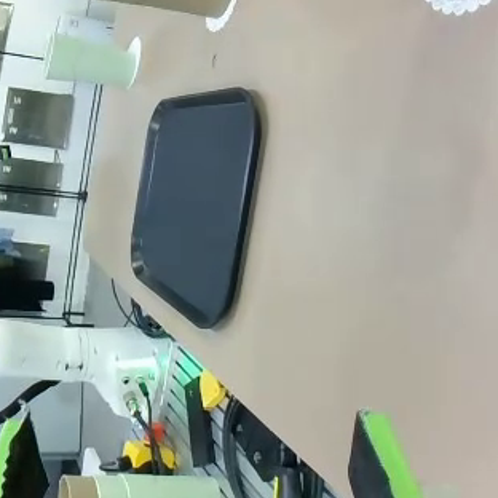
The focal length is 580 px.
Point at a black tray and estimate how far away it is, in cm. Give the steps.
Location: (192, 211)
Endpoints: (177, 309), (211, 93)
Size in the image = √((211 − 177)² + (309 − 93)²) = 219 px
Real size ≈ 26.1 cm
Depth = focal length × real size / size in the image = 580 × 26.1 / 219 = 69.1 cm
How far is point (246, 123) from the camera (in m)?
0.58
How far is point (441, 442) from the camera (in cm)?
32.4
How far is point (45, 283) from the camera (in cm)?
442.9
